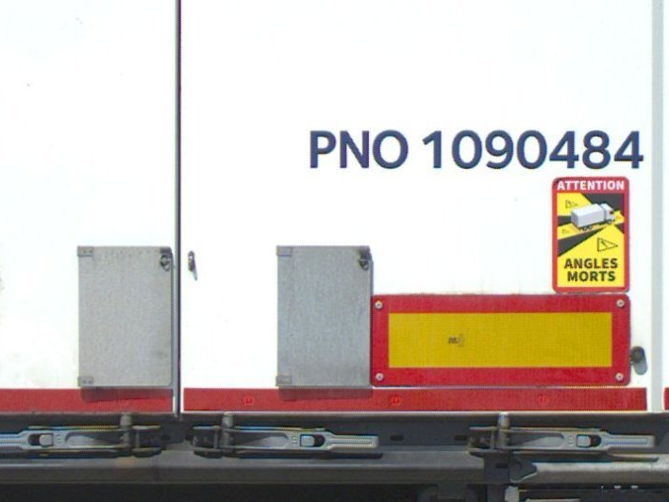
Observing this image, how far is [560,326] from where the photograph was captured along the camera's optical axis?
7023mm

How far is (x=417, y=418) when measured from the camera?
6.97m

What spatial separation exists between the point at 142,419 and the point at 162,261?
543 millimetres

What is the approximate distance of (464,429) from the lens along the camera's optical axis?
6970 mm

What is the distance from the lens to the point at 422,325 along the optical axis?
7.03 m

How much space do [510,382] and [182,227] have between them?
88 cm

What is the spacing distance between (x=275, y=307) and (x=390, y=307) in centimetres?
26

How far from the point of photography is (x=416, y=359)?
6978 millimetres

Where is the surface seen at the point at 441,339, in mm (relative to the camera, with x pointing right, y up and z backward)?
(230, -188, -6957)

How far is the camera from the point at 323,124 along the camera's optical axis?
718 cm

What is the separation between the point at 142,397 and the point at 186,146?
566mm

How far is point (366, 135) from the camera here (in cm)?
720

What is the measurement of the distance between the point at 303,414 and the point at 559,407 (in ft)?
1.85

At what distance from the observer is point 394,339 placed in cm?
702

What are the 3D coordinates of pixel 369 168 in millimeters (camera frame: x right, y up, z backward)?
(78, 182, -7211)

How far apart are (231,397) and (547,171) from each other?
2.92 ft

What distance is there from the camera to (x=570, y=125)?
741cm

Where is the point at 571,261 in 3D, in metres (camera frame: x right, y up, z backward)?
(0.54, -0.02, -7.41)
